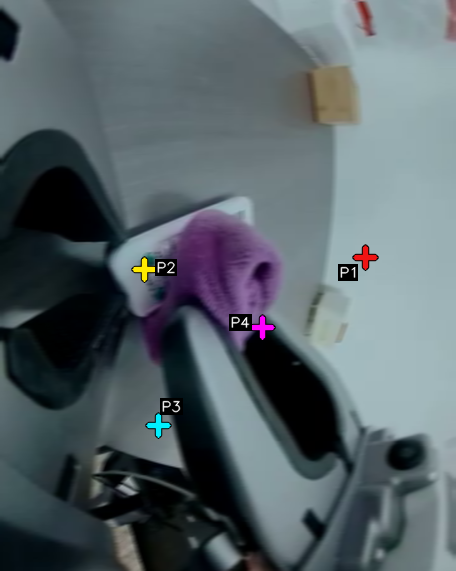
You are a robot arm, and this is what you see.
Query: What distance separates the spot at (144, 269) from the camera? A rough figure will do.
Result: 9 centimetres
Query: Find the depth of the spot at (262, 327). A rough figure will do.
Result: 9 centimetres
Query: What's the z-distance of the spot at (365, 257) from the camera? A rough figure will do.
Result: 62 centimetres
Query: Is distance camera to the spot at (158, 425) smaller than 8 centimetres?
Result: No
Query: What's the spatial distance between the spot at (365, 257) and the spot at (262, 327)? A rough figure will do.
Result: 73 centimetres
